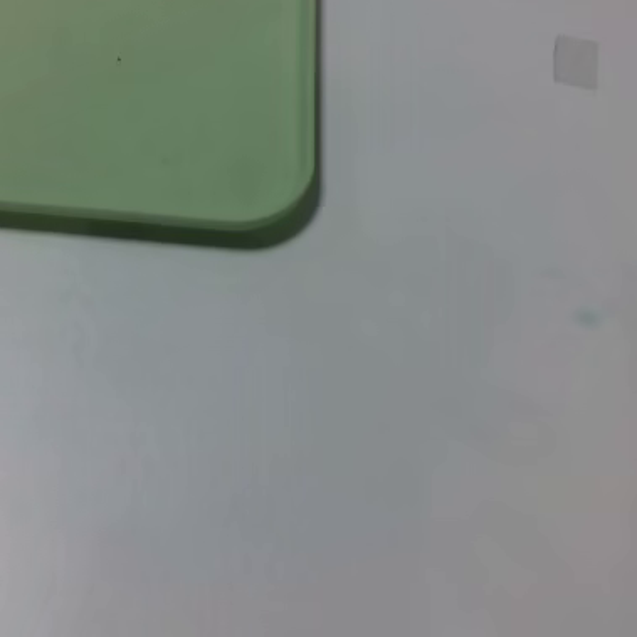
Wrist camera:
**What's the spacing between the jaw tips and the pale-green rectangular plastic tray near column 14, row 17 in centimeters?**
37.9

